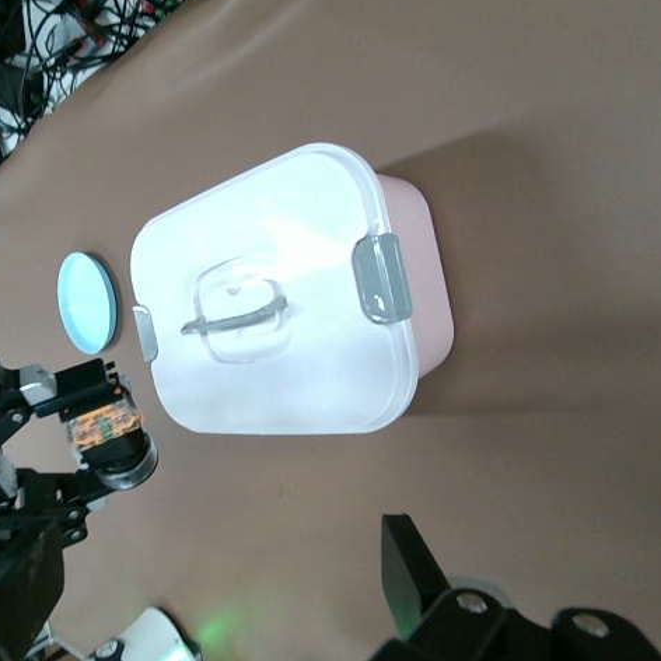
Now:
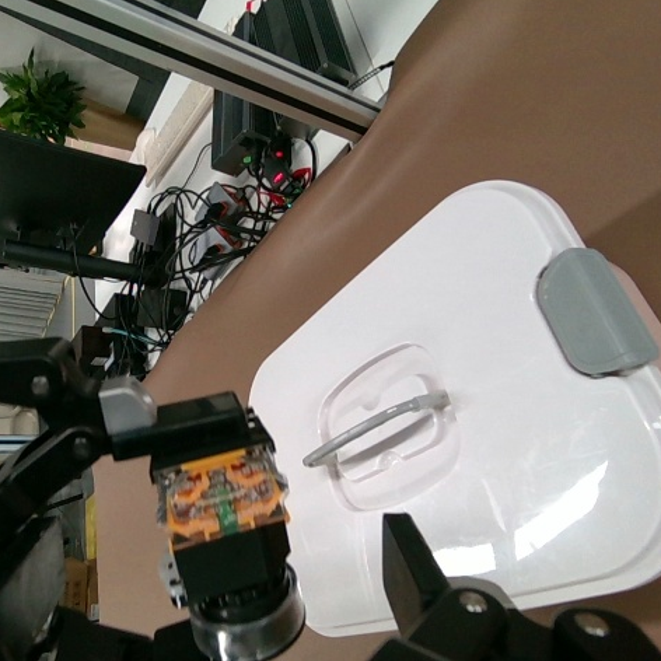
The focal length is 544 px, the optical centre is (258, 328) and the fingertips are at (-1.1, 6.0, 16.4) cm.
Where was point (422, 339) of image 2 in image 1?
[273, 256]
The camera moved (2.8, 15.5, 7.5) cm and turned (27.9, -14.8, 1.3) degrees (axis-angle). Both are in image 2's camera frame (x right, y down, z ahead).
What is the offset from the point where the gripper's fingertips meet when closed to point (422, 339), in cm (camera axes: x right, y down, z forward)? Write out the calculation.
Match in image 1: (273, 256)
Lens distortion: small
Without the rotation = (273, 256) rotated by (-27.9, 14.8, -1.3) degrees = (428, 532)
Disparity in y = 532 - 339 = 193 px
Pixels from centre = 532 - 328 = 204 px
Depth = (focal length · move down - pixels from centre · move ahead) / disparity = (544 · 15.5 - 204 · 7.5) / 193 = (8432 - 1530) / 193 = 6902 / 193 = 35.8 cm
Right of the camera = (x - centre x) · depth / focal length = (422 - 258) · 35.8 / 544 = 10.8 cm
Down from the camera = (y - centre y) · depth / focal length = (339 - 328) · 35.8 / 544 = 0.7 cm
Offset = (right, down, depth) - fingertips = (10.8, 0.7, 35.8) - (-1.1, 6.0, 16.4) = (11.9, -5.3, 19.4) cm
Between the fingers? no
